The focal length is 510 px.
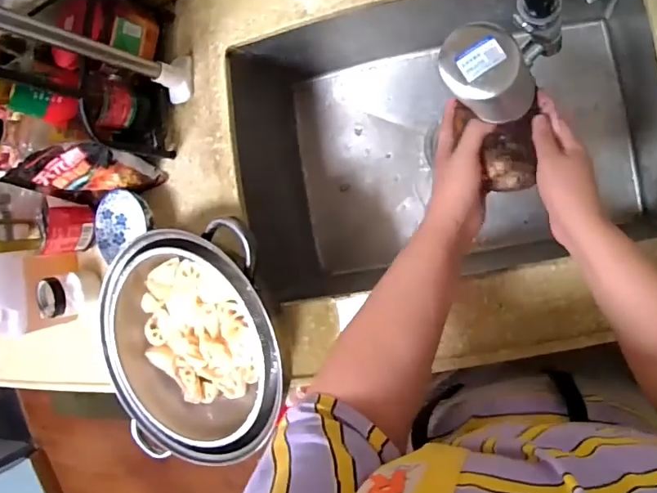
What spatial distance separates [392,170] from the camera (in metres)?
0.834

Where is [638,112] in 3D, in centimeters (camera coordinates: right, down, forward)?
(45.8, -20.3, 63.6)

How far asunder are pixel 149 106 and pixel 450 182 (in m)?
0.458

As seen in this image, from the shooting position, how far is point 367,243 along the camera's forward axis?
882 mm

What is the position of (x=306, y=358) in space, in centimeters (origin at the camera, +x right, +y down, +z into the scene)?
(-3.4, 14.2, 64.9)

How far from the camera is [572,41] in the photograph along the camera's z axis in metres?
0.697

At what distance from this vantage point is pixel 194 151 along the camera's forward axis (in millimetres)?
685

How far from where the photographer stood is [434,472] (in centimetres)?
27.2

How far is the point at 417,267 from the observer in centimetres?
44.7

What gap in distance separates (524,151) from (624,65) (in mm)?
362

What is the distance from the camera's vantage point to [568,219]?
42.4 cm

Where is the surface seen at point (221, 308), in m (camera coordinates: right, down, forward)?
(-0.143, 0.080, 0.650)

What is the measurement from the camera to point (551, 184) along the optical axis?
0.434 metres

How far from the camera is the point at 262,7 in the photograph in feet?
2.109

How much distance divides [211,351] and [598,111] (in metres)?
0.691
